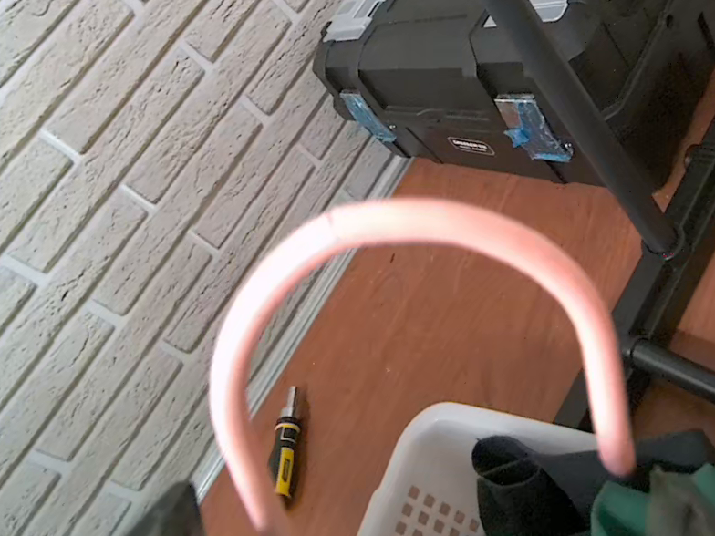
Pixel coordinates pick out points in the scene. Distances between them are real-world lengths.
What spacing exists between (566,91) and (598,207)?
0.225 metres

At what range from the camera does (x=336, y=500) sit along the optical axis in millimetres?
604

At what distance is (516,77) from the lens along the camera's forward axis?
467 millimetres

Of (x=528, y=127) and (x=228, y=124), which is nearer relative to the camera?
(x=528, y=127)

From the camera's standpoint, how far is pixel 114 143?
0.692 m

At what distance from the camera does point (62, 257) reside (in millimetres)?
698

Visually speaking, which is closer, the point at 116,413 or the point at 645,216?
the point at 645,216

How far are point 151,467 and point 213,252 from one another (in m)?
0.246

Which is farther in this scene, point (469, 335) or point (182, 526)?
point (469, 335)

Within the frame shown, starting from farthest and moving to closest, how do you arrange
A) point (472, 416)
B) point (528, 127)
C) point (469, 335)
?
1. point (469, 335)
2. point (528, 127)
3. point (472, 416)

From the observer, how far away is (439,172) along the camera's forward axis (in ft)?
2.427

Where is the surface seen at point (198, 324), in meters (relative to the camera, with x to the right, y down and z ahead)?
(-0.187, 0.056, 0.794)

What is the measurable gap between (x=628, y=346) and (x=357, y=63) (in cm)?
38.9

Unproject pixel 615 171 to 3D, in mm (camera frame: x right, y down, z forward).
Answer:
(173, -60, 389)

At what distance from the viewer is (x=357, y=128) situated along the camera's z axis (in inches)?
33.44

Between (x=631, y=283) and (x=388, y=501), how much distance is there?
0.224 metres

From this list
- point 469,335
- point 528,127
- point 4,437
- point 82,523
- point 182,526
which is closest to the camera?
point 182,526

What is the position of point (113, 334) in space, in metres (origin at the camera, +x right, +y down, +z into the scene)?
(-0.266, 0.061, 0.745)

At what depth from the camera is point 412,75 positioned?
0.577m

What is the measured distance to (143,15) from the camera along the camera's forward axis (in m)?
0.675

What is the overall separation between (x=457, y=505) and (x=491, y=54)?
31.6cm

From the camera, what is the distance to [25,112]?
64.2 cm

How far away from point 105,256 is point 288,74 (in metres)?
0.291
